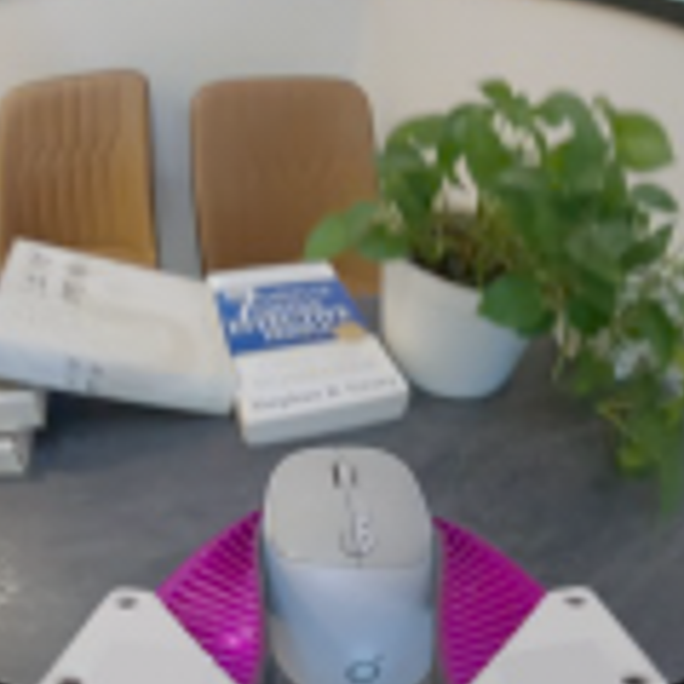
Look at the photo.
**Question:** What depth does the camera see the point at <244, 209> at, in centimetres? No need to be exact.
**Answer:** 95cm.

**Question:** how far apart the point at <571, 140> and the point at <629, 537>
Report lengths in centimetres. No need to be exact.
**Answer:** 32cm.

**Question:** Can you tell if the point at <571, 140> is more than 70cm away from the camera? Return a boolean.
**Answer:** False

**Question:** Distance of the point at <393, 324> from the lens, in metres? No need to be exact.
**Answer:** 0.46m.

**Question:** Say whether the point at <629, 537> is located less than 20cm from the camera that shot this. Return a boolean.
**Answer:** False

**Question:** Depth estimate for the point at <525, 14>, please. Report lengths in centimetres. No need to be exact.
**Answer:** 64cm.

